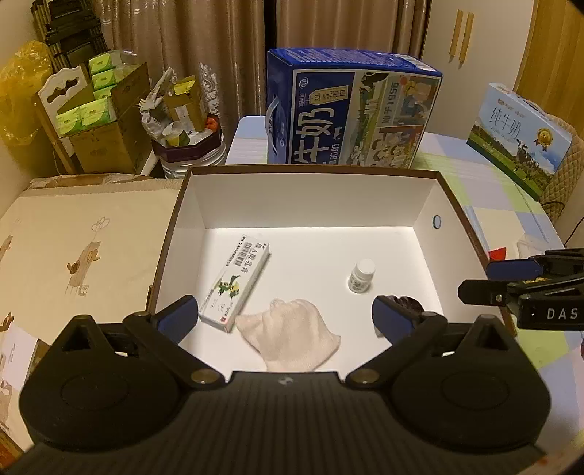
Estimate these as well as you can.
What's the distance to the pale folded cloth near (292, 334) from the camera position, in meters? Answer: Around 0.258 m.
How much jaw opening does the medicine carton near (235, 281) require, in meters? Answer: Something like 0.043 m.
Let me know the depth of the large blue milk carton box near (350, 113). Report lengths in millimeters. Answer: That's 360 mm.
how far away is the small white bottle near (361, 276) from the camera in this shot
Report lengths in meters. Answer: Estimated at 0.314 m.
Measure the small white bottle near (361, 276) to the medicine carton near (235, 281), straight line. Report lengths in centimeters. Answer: About 15.1 cm apart.
